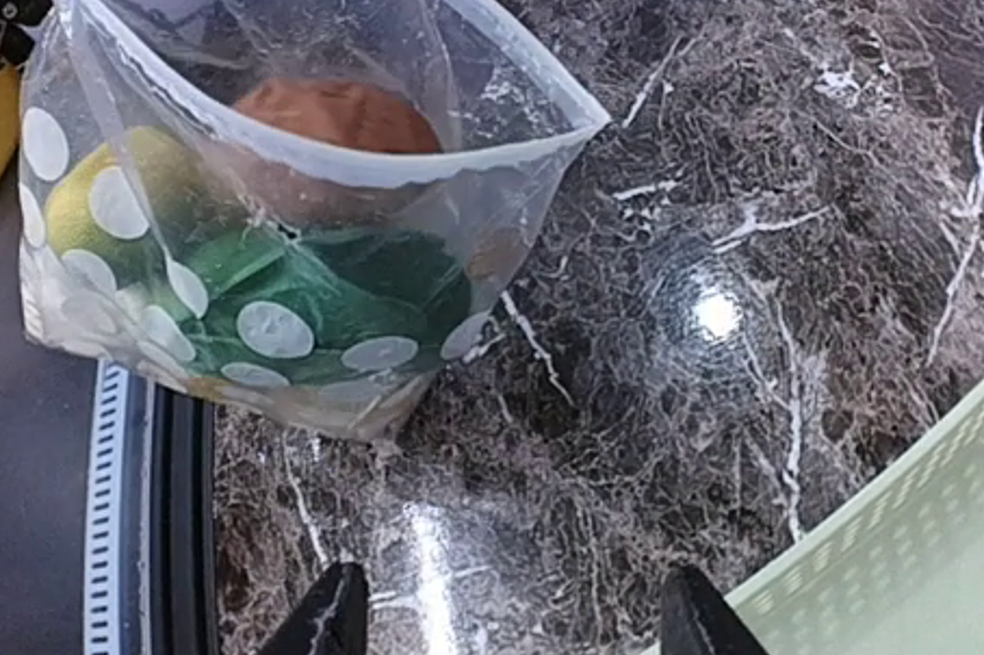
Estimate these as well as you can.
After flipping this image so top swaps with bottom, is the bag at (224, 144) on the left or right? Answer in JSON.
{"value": "left"}
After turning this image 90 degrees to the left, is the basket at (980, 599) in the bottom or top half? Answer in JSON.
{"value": "top"}
